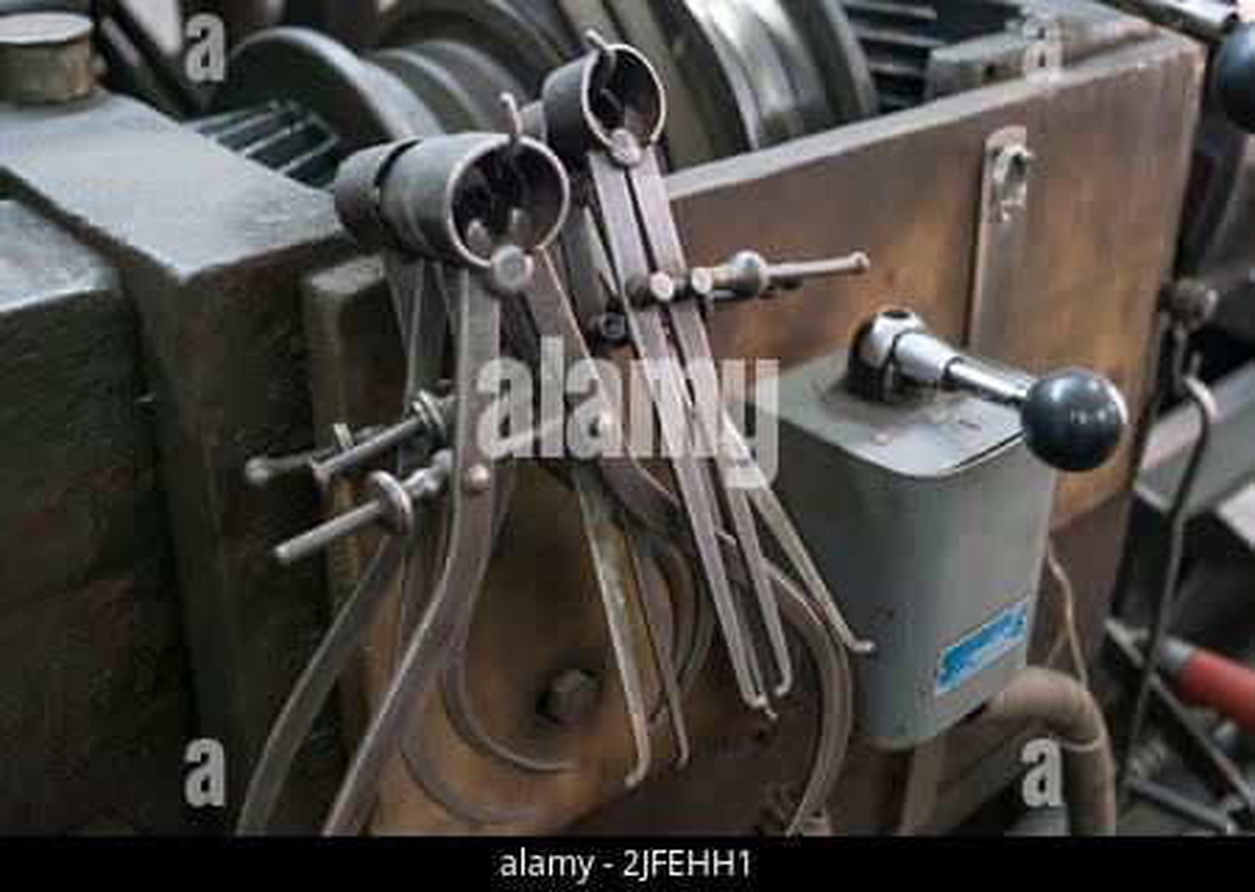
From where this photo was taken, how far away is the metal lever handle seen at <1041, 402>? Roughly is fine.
~72 centimeters
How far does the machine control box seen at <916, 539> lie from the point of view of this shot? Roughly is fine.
~80 centimeters
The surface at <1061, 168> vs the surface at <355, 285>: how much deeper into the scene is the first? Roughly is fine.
~20 centimeters
